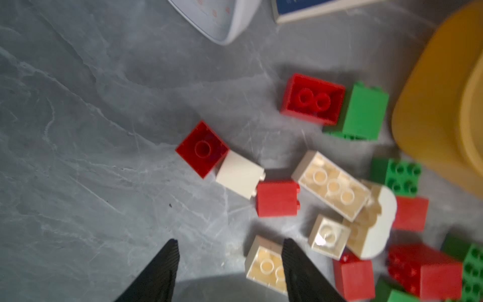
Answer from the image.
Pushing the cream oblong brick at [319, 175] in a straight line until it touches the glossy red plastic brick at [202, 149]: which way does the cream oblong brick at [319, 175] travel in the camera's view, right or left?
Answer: left
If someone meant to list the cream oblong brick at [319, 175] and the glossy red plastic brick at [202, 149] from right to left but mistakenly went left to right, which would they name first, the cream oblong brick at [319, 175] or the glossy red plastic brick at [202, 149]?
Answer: the glossy red plastic brick
